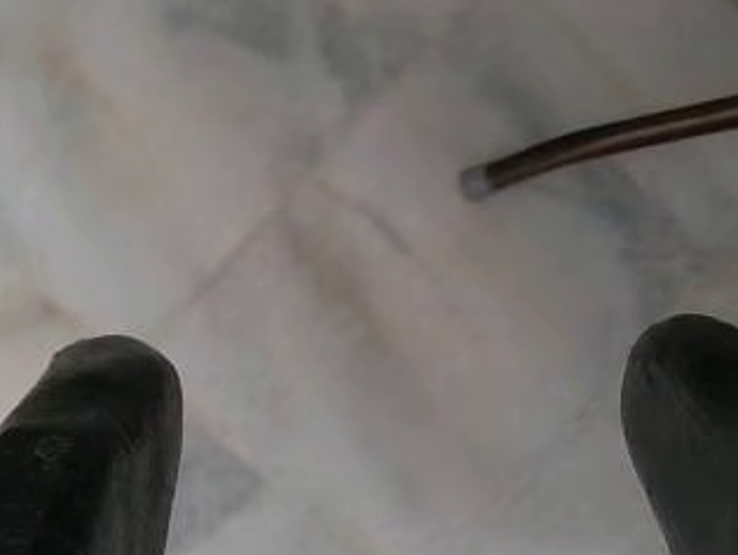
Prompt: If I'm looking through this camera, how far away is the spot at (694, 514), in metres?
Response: It's about 0.087 metres away.

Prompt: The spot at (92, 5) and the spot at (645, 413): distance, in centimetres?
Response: ~81.2 centimetres

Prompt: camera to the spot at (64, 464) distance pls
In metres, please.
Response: Its depth is about 0.068 metres.

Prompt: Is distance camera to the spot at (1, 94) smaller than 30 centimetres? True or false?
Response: False.

